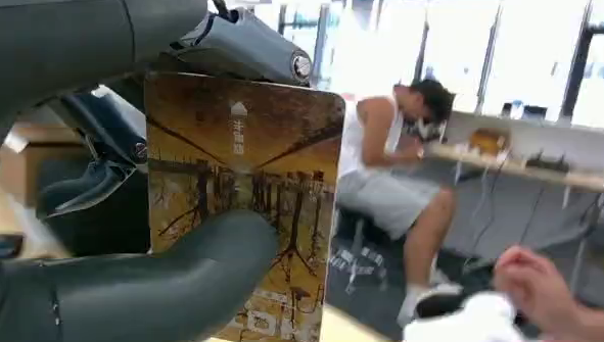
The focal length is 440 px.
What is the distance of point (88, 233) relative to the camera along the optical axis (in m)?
0.578

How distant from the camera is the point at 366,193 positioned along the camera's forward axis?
2110 mm

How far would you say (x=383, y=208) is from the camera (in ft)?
6.763

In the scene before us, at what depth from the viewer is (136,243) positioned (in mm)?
625

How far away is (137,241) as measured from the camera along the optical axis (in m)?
0.625

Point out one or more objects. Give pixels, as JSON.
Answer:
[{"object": "brown printed card", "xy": [248, 192]}]

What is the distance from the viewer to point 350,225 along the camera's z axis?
96.32 inches
